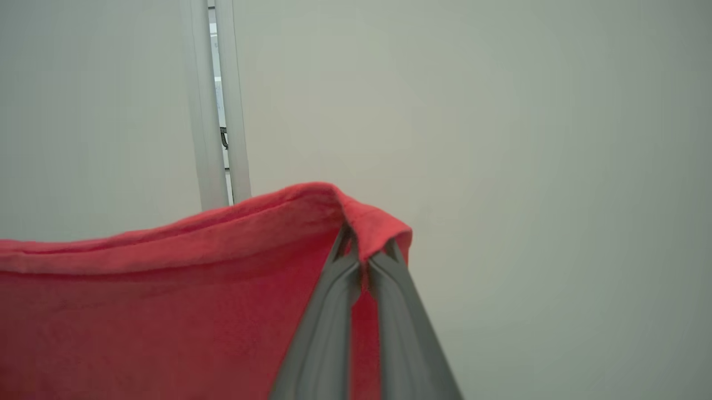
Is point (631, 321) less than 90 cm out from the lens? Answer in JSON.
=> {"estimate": true}
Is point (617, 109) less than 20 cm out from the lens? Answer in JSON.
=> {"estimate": false}
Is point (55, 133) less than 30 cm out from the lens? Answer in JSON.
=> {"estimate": false}
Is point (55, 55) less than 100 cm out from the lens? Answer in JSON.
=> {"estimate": true}
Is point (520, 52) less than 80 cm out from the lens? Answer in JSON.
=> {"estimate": true}
